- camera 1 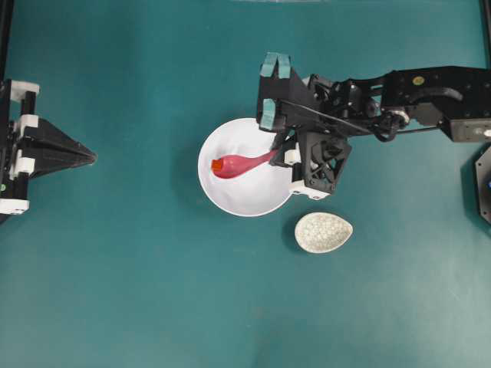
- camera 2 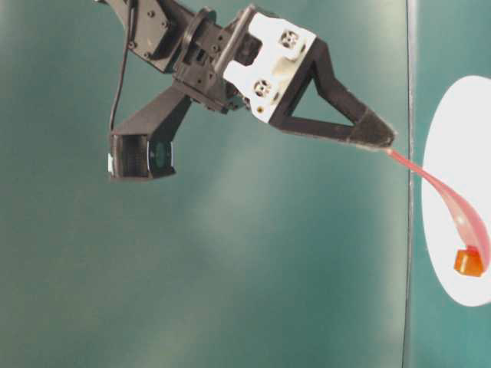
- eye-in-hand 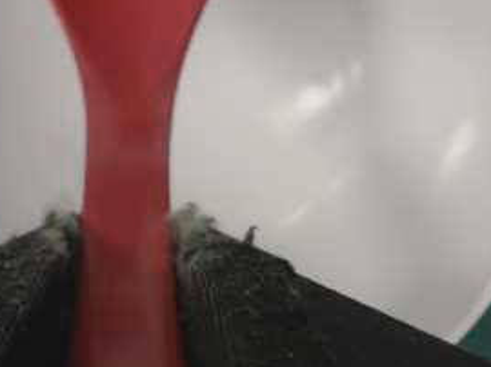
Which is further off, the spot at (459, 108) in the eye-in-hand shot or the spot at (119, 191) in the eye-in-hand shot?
the spot at (459, 108) in the eye-in-hand shot
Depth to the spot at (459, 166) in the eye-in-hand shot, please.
0.244 m
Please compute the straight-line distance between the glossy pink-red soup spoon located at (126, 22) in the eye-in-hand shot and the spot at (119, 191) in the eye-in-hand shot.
0.028 m
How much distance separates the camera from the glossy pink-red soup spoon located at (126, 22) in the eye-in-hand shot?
0.171 m
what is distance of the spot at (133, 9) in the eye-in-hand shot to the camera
0.172 m
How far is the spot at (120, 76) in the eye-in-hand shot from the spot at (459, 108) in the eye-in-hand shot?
0.101 m
